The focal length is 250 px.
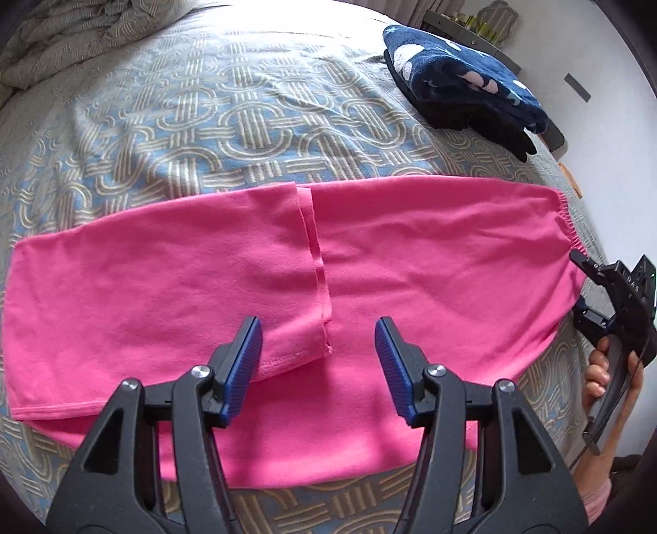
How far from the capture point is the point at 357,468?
0.09 meters

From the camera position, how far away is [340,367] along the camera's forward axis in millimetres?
127

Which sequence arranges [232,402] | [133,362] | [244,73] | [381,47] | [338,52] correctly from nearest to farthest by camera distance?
1. [232,402]
2. [133,362]
3. [244,73]
4. [338,52]
5. [381,47]

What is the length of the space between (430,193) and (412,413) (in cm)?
16.2

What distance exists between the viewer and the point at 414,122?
0.801 feet

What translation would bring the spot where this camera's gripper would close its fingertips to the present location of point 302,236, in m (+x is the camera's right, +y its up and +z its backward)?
(-0.009, 0.048, -0.011)

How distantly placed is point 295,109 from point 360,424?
10.58 inches

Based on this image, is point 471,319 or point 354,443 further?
point 471,319

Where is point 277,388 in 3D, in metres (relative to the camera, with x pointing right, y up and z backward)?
(-0.020, -0.065, -0.114)

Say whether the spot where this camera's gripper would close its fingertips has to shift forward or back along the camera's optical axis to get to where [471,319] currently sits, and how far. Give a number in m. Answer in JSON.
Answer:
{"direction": "forward", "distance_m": 0.022}

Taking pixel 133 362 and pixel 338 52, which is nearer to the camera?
pixel 133 362

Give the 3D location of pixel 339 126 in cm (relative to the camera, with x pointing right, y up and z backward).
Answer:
(2.1, 13.2, -22.5)

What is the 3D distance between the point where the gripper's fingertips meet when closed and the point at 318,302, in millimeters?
13

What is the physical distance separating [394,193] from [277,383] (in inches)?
5.66

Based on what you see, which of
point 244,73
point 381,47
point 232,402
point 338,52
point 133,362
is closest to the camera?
point 232,402

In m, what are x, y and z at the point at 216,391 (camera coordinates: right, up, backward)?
(-0.035, -0.045, -0.072)

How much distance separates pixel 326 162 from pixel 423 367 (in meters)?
0.17

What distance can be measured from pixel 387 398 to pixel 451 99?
33.3cm

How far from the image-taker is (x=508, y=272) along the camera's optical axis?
176 mm

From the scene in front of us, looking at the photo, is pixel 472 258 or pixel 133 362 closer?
pixel 133 362

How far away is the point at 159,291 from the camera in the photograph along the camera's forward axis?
4.74 inches

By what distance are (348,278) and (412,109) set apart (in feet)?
0.89

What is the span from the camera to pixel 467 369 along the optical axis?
135 mm

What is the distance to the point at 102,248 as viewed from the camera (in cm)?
11.7

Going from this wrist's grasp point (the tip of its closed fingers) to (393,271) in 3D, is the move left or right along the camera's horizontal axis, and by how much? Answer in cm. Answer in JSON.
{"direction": "right", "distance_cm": 4.8}

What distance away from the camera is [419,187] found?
0.576 ft

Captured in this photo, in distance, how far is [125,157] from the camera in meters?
0.17
